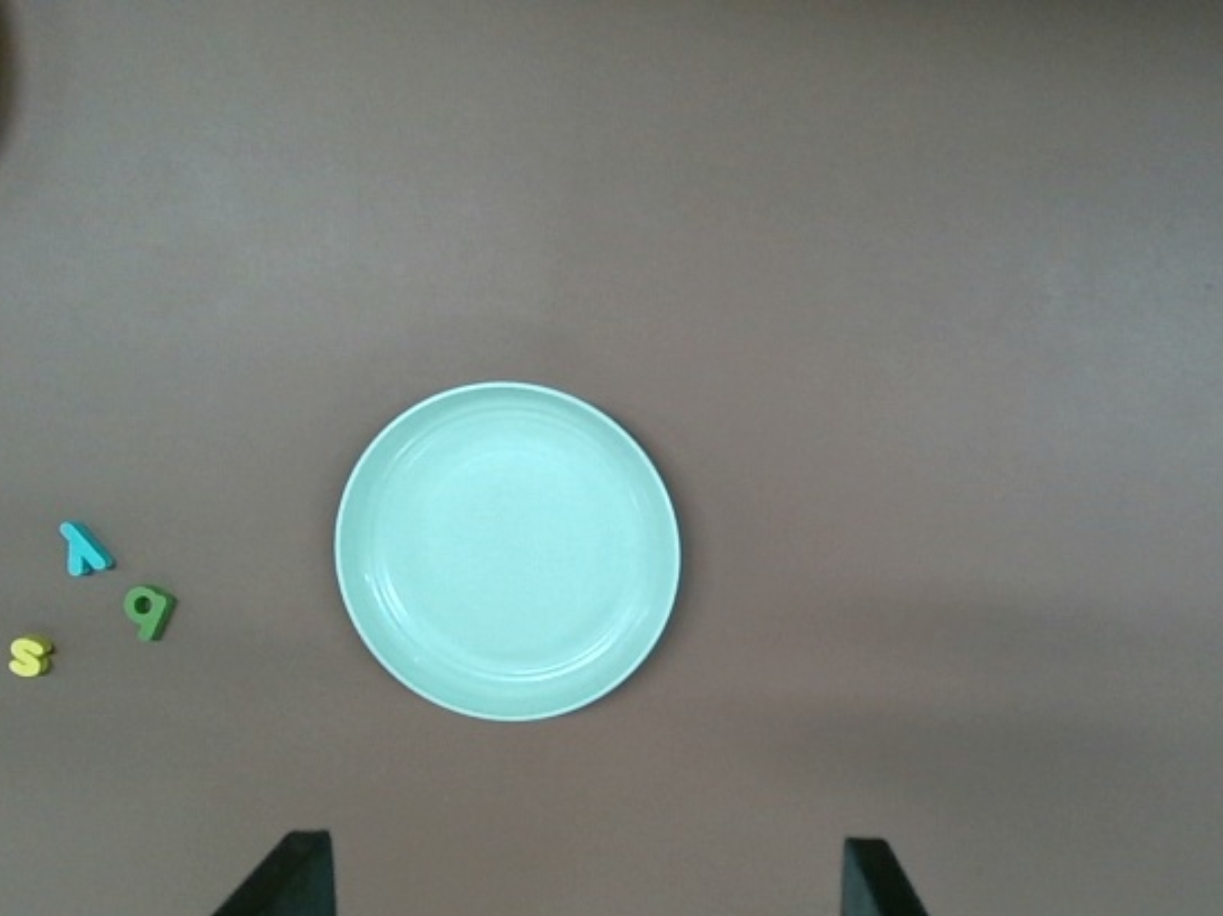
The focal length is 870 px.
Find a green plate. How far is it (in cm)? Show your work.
Pixel: (507, 552)
Edges: (334, 552), (682, 552)
Span in the image = 682 − 334 = 348 px
Physical span ≈ 20.1 cm
Distance from the camera = focal length × physical span / span in the image = 870 × 20.1 / 348 = 50.2 cm
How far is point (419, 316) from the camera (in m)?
0.50
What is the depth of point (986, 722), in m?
0.54
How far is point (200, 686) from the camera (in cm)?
54.3
